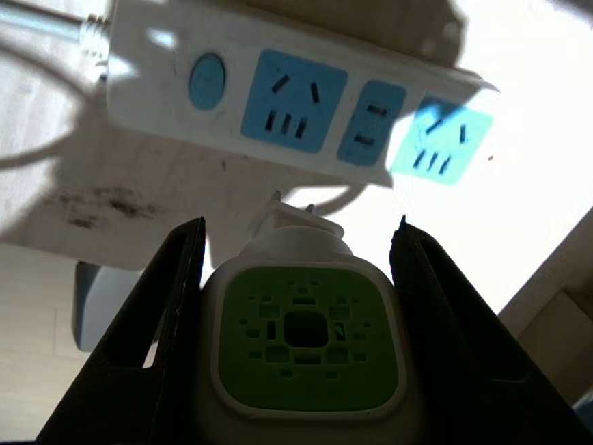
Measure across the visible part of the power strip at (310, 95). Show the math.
Actual size ≈ 15.3 cm
Opposite edges: (110, 49), (484, 136)
Size in pixels = √((484 − 110)² + (136 − 49)²) = 384 px
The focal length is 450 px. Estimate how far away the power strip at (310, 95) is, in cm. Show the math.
Depth = focal length × actual size / size in pixels = 450 × 15.3 / 384 = 17.9 cm
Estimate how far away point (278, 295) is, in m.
0.093
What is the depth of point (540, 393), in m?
0.072
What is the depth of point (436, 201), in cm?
23.5
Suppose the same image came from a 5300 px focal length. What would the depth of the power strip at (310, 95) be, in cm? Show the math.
Depth = focal length × actual size / size in pixels = 5300 × 15.3 / 384 = 211.2 cm
